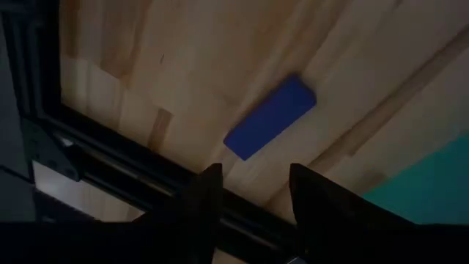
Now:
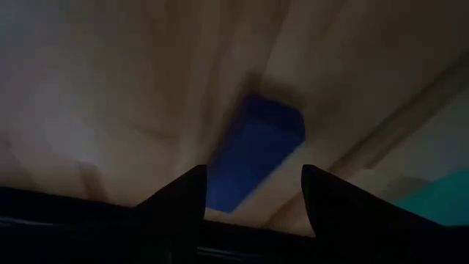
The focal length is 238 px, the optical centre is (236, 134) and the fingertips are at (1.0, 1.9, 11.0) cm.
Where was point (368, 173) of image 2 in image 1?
[350, 160]
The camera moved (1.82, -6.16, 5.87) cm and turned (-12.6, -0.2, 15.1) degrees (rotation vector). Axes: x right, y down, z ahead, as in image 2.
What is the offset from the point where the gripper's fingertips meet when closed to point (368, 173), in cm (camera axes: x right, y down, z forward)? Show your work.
Match in image 1: (350, 160)
Lens distortion: small
Without the rotation = (350, 160) rotated by (12.6, 0.2, -15.1) degrees = (349, 77)
Parallax in y = 77 - 173 = -96 px
Pixels from centre = 77 - 134 = -57 px
Depth = (focal length * move down - pixels from centre * move ahead) / parallax = (238 * (-6.16) - (-57) * 5.87) / (-96) = (-1466.08 - (-334.59)) / (-96) = -1131.49 / (-96) = 11.8 cm
Right of the camera = (x - centre x) * depth / focal length = (368 - 236) * 11.8 / 238 = 6.5 cm
Down from the camera = (y - centre y) * depth / focal length = (173 - 134) * 11.8 / 238 = 1.9 cm
From the fingertips = (right, down, depth) - fingertips = (6.5, 1.9, 11.8) - (1.0, 1.9, 11.0) = (5.5, 0.0, 0.8) cm
If I closed now, would that point be between the fingertips? no
